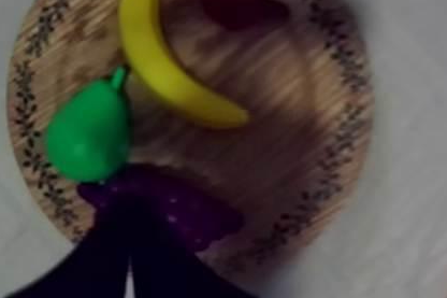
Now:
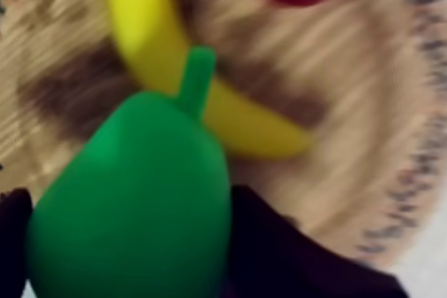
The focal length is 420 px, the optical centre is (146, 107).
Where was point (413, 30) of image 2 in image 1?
[328, 45]
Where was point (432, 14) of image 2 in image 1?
[339, 33]
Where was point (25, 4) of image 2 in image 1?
[67, 26]
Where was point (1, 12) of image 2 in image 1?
[51, 30]
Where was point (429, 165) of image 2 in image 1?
[350, 142]
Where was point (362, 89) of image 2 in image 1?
[290, 87]
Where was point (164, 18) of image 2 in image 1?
[152, 37]
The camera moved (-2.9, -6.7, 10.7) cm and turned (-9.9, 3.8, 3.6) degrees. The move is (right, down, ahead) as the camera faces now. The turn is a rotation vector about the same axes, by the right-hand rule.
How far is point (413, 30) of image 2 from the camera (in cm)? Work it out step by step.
Same point in image 1: (328, 45)
Lens distortion: too large to triangulate
Estimated depth ≈ 18.9 cm
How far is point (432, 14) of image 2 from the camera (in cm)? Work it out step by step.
Same point in image 1: (339, 33)
Lens distortion: too large to triangulate
Estimated depth ≈ 18.3 cm
